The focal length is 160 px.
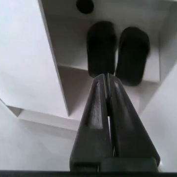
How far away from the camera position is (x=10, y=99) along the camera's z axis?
0.680 meters

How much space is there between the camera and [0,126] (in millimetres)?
726

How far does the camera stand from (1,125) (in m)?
0.726

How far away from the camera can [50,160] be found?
629mm

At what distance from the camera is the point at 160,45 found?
467 millimetres

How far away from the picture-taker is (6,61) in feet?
1.500
